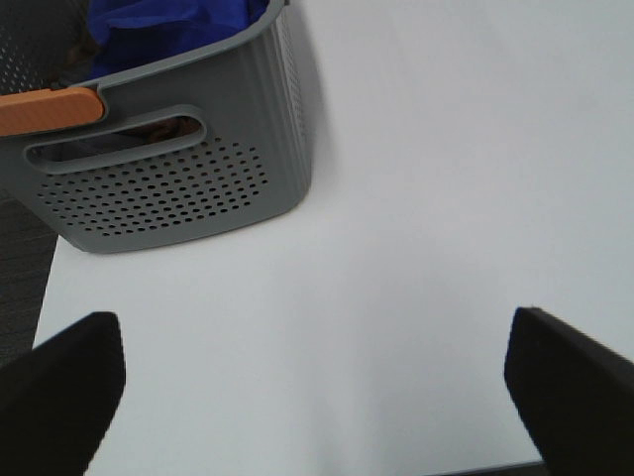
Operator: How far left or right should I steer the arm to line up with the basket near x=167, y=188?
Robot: 10.9 cm left
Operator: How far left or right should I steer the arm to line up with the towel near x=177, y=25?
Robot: 12.9 cm left
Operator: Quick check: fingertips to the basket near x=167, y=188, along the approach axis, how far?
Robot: 25.7 cm
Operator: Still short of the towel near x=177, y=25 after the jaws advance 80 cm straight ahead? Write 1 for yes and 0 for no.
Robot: 0
